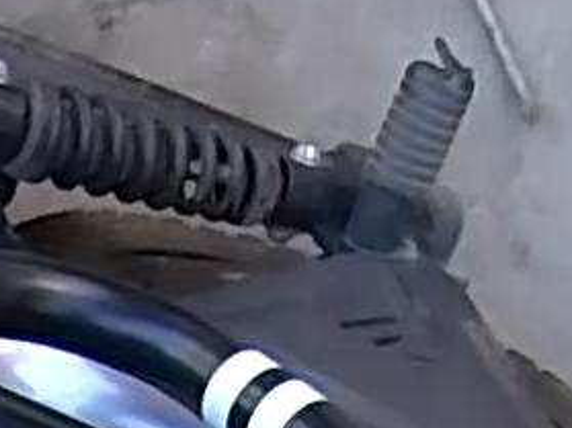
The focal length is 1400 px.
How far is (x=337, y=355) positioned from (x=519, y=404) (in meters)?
0.079

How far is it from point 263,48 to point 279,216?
25.5cm

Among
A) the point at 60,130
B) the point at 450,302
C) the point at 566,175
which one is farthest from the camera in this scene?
the point at 566,175

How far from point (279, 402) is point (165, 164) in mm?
186

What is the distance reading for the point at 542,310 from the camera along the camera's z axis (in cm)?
83.4

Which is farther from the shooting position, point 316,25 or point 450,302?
point 316,25

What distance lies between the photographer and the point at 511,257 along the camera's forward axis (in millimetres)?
834

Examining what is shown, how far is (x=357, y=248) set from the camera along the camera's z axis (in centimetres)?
61.7

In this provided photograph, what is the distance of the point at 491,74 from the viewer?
2.733 ft

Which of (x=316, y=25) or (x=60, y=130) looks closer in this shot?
(x=60, y=130)

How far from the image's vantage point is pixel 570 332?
0.832 m

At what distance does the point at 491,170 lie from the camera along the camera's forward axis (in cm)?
83.5

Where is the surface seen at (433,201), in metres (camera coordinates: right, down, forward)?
(0.067, -0.005, 0.639)

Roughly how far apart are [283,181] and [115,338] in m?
0.206

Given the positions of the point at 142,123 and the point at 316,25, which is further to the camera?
the point at 316,25

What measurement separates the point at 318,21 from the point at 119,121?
0.303 meters

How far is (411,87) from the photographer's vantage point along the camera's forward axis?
0.601m

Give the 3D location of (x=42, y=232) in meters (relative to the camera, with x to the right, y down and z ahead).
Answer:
(-0.122, 0.009, 0.700)

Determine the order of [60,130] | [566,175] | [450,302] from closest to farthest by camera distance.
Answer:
[60,130], [450,302], [566,175]

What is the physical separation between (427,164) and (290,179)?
0.200ft

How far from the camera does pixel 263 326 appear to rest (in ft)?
1.761

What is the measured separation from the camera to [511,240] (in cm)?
83.5

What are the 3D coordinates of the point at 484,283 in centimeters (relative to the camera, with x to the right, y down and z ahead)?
(11.9, 4.2, 83.5)
